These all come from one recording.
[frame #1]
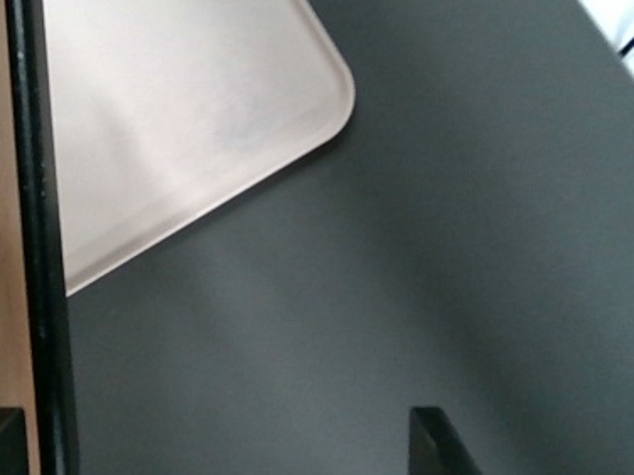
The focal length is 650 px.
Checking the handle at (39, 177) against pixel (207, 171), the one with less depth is the handle at (39, 177).
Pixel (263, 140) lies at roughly 42 centimeters from the camera.
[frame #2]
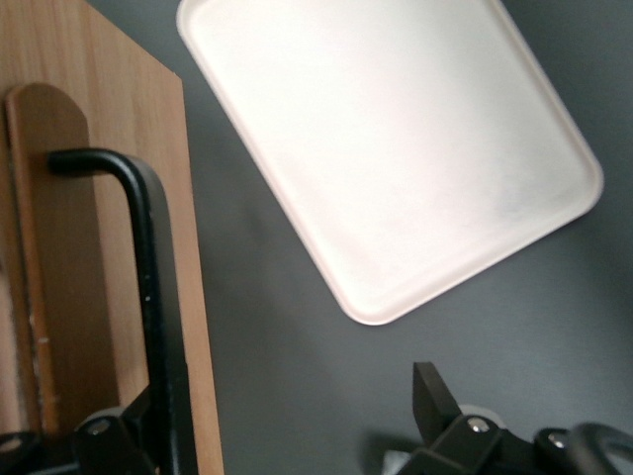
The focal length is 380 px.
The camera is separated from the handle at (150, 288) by 11 centimeters.
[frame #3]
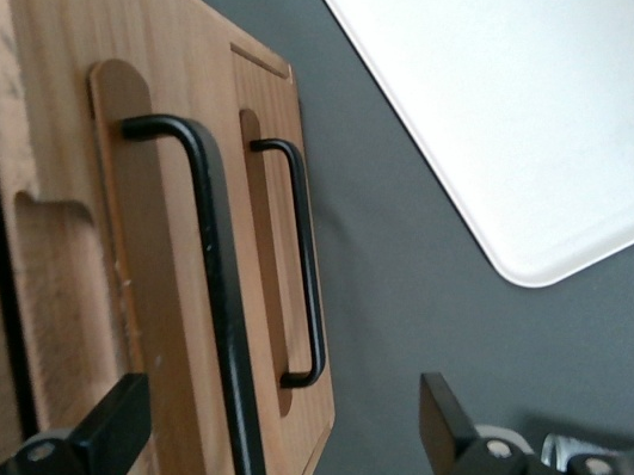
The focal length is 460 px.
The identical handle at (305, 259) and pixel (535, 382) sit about 24 centimeters from each other.
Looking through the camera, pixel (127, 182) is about 17 centimeters away.
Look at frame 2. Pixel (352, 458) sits 39 centimeters from the camera.
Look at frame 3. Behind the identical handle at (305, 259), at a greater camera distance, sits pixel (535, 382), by 8 centimeters.
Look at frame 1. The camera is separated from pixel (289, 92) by 43 centimeters.
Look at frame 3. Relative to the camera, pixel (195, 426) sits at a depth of 19 centimeters.
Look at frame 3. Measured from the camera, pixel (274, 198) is 32 centimeters away.
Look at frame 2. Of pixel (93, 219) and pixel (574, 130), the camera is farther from pixel (574, 130).
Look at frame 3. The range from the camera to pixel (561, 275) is 38 centimeters.
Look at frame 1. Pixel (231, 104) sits 42 centimeters from the camera.
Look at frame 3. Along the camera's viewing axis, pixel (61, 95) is 14 centimeters out.
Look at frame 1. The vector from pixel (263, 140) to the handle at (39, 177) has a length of 28 centimeters.
